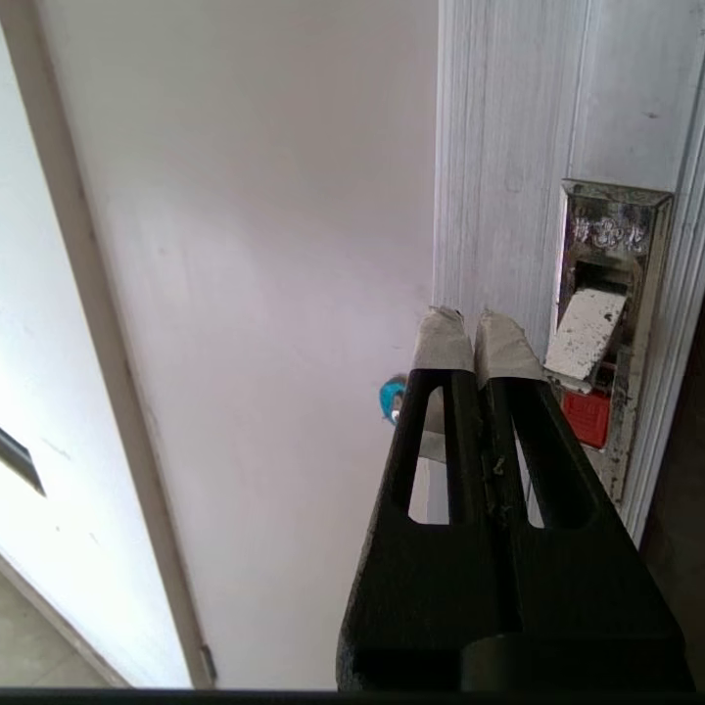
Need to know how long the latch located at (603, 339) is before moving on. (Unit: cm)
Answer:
2.8 centimeters
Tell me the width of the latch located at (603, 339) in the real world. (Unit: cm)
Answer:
1.4 centimeters
